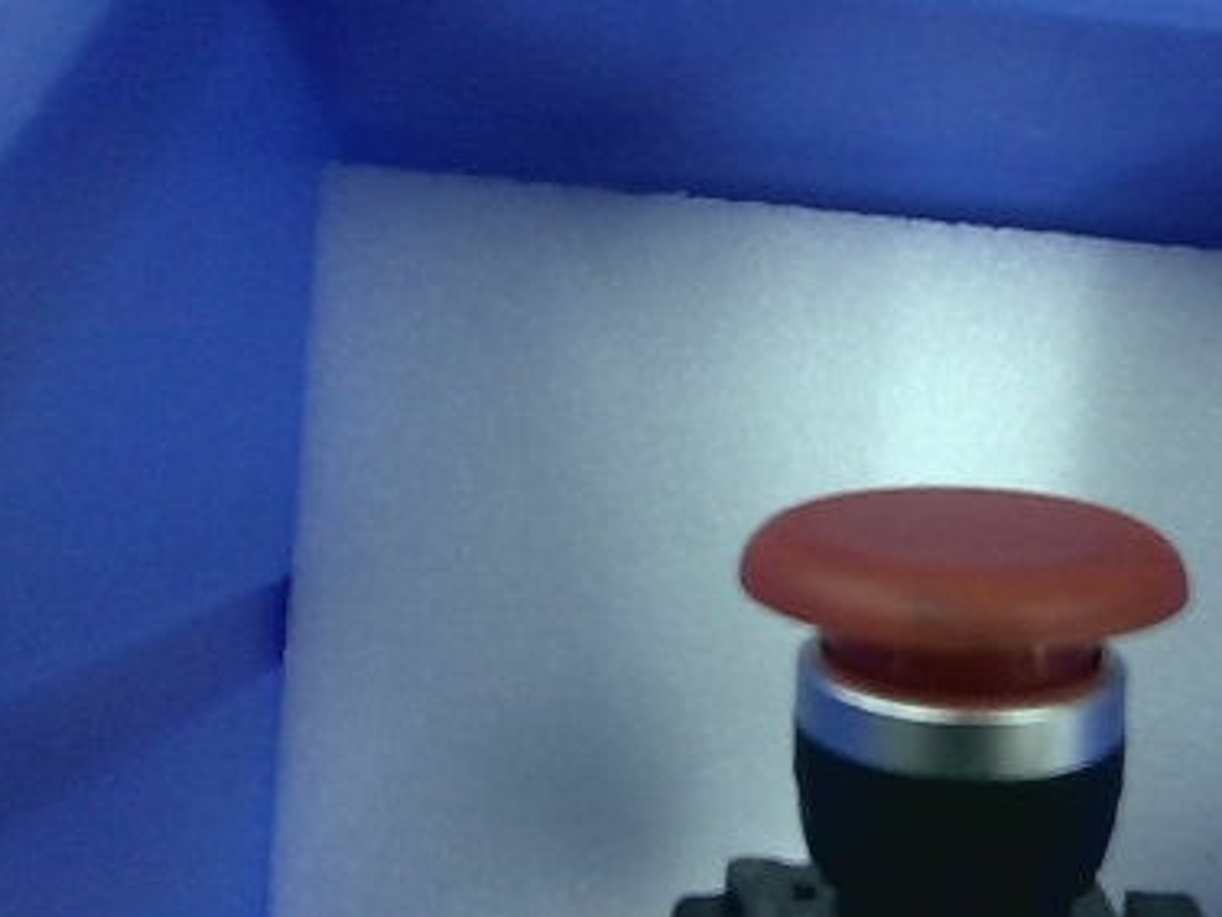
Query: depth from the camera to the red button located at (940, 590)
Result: 13.2 centimetres.
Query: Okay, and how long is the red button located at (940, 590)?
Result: 4.1 centimetres.
